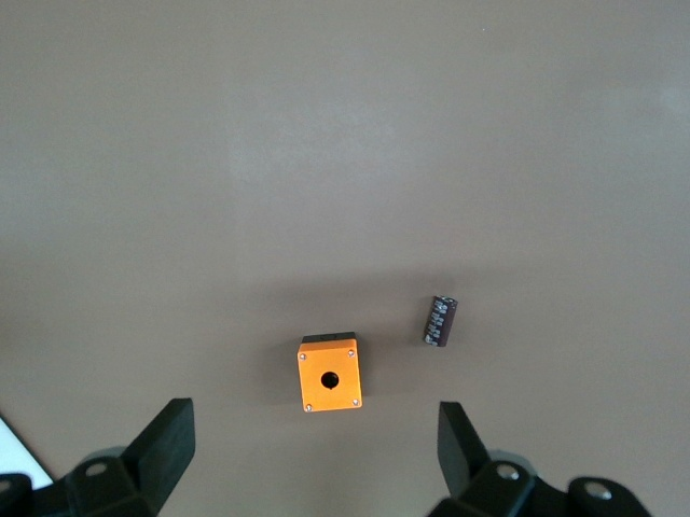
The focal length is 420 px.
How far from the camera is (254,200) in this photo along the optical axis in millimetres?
537

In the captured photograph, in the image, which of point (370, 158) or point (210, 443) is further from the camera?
point (210, 443)

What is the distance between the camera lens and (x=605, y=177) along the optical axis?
53.4cm

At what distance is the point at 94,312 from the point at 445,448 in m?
0.560

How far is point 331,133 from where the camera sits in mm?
526

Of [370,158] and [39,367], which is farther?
[39,367]

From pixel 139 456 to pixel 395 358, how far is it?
0.475 m

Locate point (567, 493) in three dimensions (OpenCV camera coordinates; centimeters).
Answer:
(5.3, 5.7, 10.0)

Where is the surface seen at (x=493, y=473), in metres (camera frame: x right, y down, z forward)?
(0.037, 0.054, 0.105)

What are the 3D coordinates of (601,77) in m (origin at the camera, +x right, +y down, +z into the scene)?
(0.317, -0.230, 0.517)

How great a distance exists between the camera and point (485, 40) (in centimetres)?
51.1

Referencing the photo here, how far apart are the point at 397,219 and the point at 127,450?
456 mm

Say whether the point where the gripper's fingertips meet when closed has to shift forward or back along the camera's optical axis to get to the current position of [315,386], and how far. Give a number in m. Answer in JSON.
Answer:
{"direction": "forward", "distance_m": 0.344}

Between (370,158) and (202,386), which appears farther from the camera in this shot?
(202,386)

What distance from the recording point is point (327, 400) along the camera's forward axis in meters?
0.510

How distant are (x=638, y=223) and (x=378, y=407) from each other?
0.424 metres

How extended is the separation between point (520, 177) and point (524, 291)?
150 millimetres

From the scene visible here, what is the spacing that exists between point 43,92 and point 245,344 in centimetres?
40.7

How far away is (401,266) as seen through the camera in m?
0.549

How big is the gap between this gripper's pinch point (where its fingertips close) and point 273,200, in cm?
40.6

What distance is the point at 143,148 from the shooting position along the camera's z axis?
52.7cm

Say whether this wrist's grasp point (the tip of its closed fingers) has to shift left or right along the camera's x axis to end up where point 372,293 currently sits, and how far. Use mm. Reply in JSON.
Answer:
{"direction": "right", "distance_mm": 43}

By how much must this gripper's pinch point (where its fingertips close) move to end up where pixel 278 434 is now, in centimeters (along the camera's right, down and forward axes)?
(-8.6, 18.5, 41.8)

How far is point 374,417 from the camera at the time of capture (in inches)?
22.76

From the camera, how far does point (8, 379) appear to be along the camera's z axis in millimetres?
569
